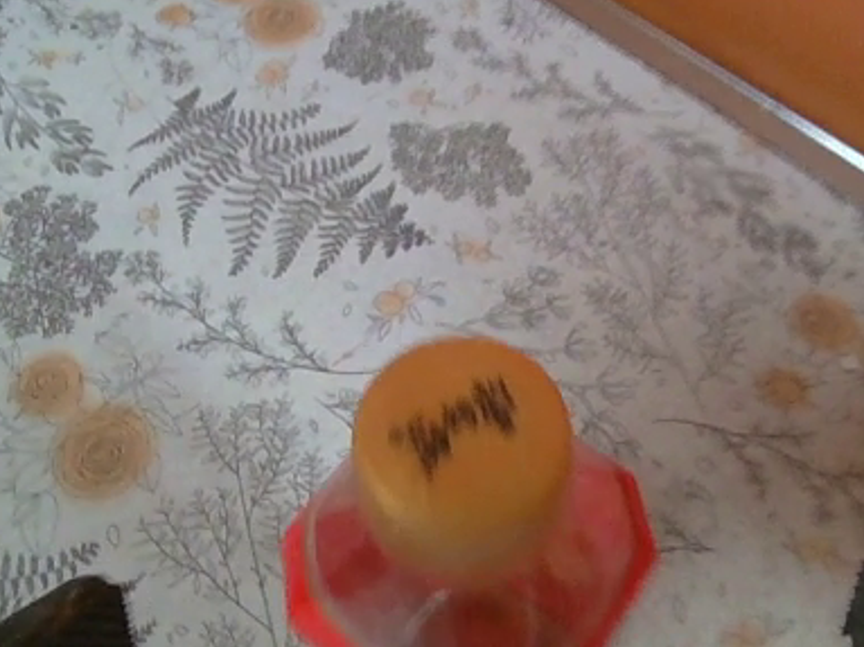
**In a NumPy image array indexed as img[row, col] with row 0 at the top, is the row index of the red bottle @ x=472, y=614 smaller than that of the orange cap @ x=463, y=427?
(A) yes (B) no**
(B)

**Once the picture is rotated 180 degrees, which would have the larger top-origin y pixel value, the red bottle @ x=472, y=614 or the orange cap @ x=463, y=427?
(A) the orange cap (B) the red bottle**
(A)

